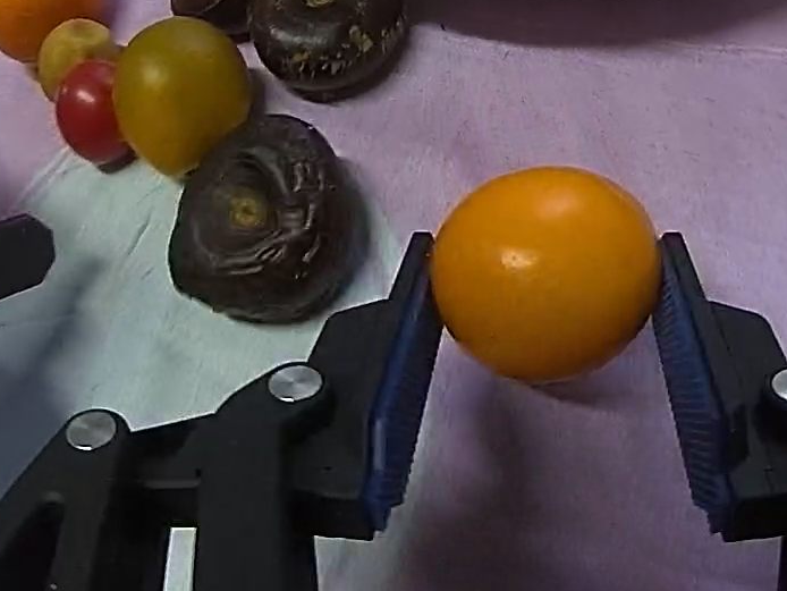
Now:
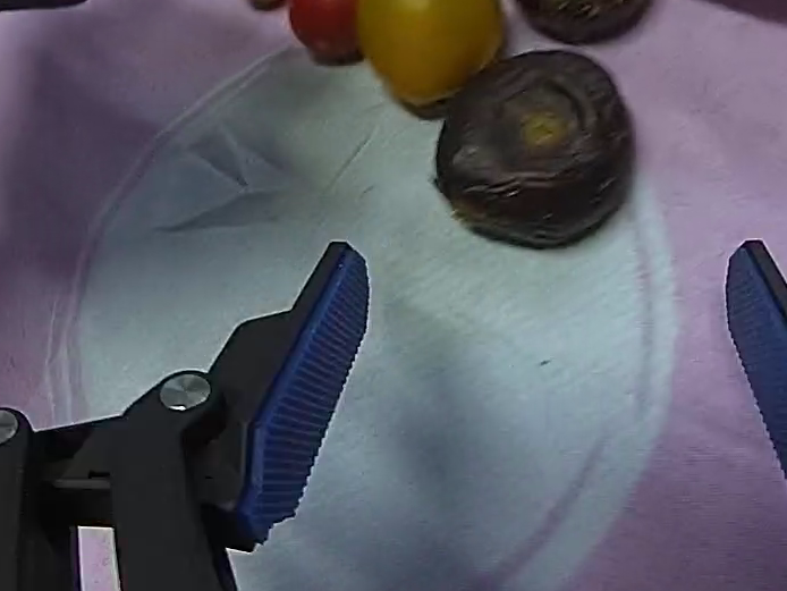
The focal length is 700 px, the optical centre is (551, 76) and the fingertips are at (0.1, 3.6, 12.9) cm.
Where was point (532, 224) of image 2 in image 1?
[258, 303]
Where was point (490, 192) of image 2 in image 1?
[214, 277]
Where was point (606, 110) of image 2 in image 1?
[301, 181]
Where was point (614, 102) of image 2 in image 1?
[319, 169]
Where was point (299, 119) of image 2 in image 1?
[92, 210]
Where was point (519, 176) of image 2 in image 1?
[230, 260]
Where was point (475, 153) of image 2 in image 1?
[197, 240]
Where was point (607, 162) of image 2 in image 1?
[305, 236]
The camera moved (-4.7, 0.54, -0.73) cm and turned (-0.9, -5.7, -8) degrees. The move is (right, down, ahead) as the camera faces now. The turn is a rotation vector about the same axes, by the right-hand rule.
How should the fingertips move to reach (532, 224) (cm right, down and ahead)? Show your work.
In image 1: (258, 303)
Lens distortion: too large to triangulate
Depth by eye ≈ 14.6 cm
Right of the camera = (x − centre x) × depth ÷ focal length = (532 − 551) × 14.6 ÷ 700 = -0.4 cm
Down from the camera = (y − centre y) × depth ÷ focal length = (224 − 76) × 14.6 ÷ 700 = 3.1 cm
From the fingertips = (right, down, depth) − fingertips = (-0.4, 3.1, 14.6) − (0.1, 3.6, 12.9) = (-0.5, -0.5, 1.7) cm
If I closed now, would that point be between the fingertips? no
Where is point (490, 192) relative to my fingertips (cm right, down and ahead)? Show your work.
In image 1: (214, 277)
Lens distortion: too large to triangulate
Depth by eye ≈ 14.5 cm
Right of the camera = (x − centre x) × depth ÷ focal length = (490 − 551) × 14.5 ÷ 700 = -1.3 cm
Down from the camera = (y − centre y) × depth ÷ focal length = (192 − 76) × 14.5 ÷ 700 = 2.4 cm
From the fingertips = (right, down, depth) − fingertips = (-1.3, 2.4, 14.5) − (0.1, 3.6, 12.9) = (-1.4, -1.2, 1.6) cm
If I closed now, would that point be between the fingertips? no
